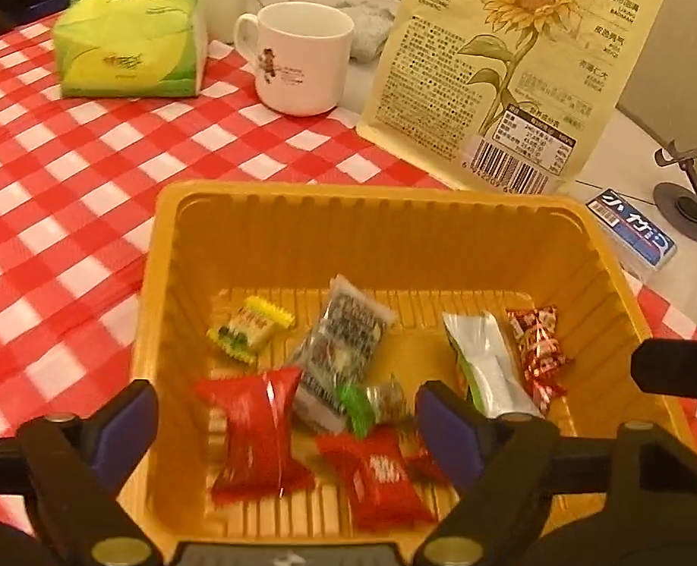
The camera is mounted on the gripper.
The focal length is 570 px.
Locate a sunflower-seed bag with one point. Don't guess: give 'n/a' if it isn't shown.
x=524, y=30

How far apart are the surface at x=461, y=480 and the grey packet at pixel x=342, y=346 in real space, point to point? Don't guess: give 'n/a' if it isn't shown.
19.7 cm

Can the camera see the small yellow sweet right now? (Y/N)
Y

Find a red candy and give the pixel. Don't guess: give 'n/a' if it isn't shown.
x=256, y=431

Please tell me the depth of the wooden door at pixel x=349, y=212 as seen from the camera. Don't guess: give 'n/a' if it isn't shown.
n/a

